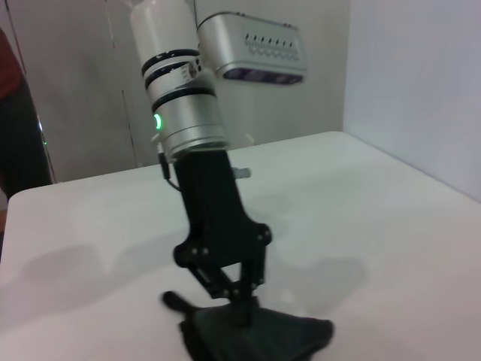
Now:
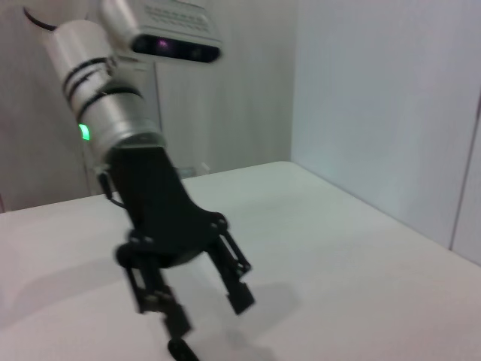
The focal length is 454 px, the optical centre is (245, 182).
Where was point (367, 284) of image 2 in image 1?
[436, 260]
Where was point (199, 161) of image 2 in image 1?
[243, 132]
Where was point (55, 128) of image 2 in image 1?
[102, 101]
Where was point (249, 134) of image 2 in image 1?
[297, 103]
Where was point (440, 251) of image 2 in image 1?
out of view
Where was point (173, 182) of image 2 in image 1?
moved
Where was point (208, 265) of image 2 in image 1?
hidden
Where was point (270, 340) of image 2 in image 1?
[336, 316]
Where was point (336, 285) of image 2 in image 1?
[402, 261]
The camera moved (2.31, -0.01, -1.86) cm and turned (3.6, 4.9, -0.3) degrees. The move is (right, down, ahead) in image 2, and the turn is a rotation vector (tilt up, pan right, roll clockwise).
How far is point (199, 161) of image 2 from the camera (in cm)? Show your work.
Match in image 1: (243, 132)
Lens distortion: small
With the camera's turn undone = (243, 132) rotated by (-3.6, -4.9, 0.3) degrees = (204, 160)
Disparity in x = 204 − 199 = 5 px, too small to triangulate
Depth ≈ 172.1 cm
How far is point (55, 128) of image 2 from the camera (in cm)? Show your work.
Match in image 1: (102, 101)
Lens distortion: small
With the camera's turn undone = (102, 101) rotated by (-3.6, -4.9, 0.3) degrees = (60, 127)
Disparity in x = 60 − 55 = 5 px, too small to triangulate
Depth ≈ 152.0 cm
